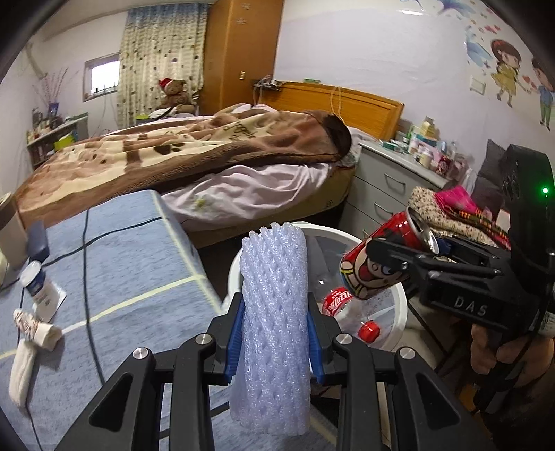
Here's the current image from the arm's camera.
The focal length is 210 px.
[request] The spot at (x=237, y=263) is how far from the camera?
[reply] 26.8 cm
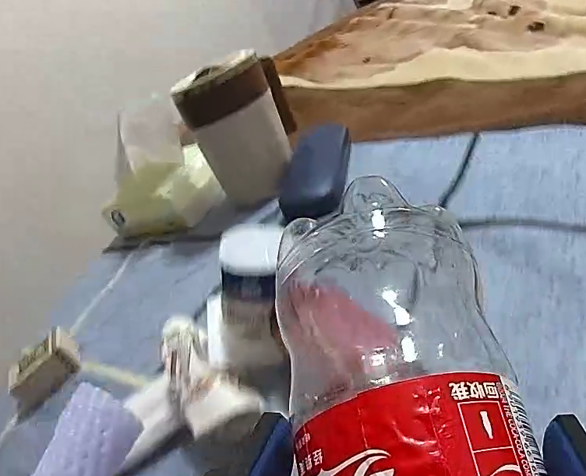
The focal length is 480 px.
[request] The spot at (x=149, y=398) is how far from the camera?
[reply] 27.5 cm
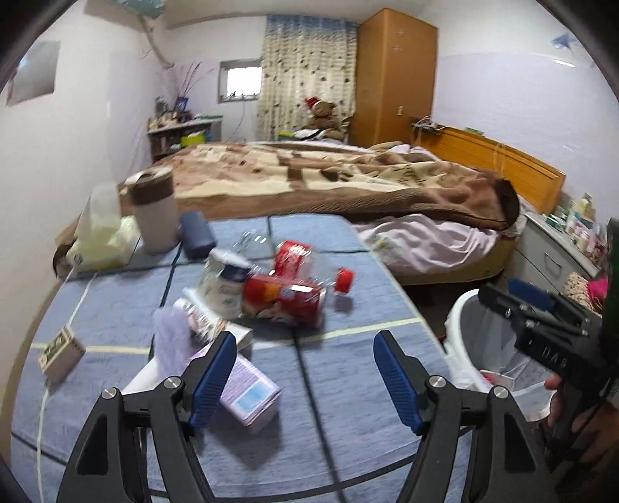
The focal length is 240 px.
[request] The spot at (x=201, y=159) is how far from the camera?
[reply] 106.8 cm
